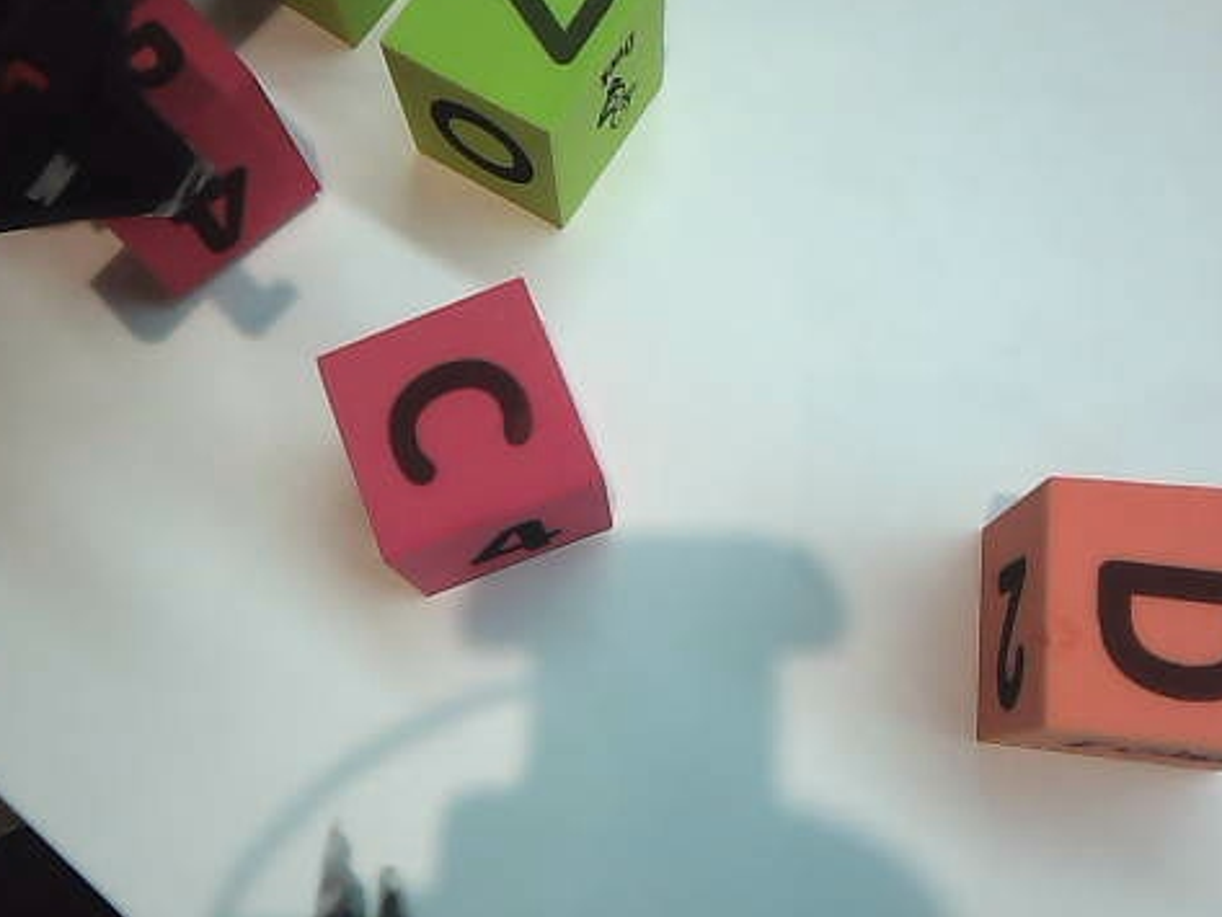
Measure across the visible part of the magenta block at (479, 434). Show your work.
Physical size ~ 4.9 cm
Edges: (357, 481), (569, 400)
Size in the image = sqrt((569 - 357)**2 + (481 - 400)**2) = 227 px
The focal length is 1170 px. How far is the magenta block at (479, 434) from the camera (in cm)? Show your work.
Distance = focal length * physical size / size in the image = 1170 * 4.9 / 227 = 25.3 cm
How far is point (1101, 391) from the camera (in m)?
0.285
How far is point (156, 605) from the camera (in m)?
0.306
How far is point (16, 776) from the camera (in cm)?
30.0
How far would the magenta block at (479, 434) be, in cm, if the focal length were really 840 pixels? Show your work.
Distance = focal length * physical size / size in the image = 840 * 4.9 / 227 = 18.1 cm
